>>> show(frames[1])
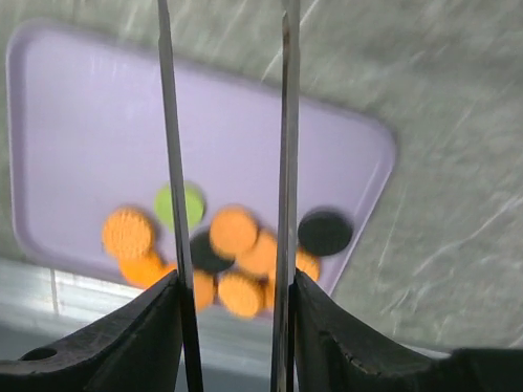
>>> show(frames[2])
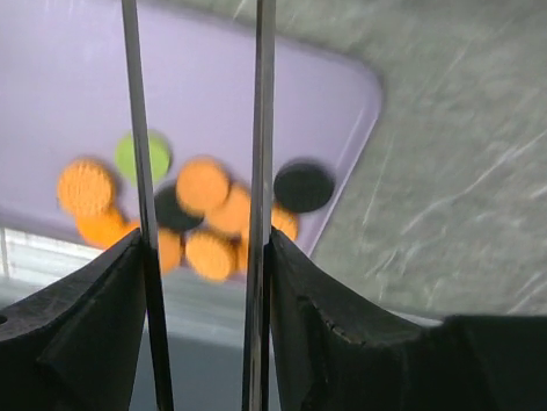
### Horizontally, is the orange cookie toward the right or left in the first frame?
left

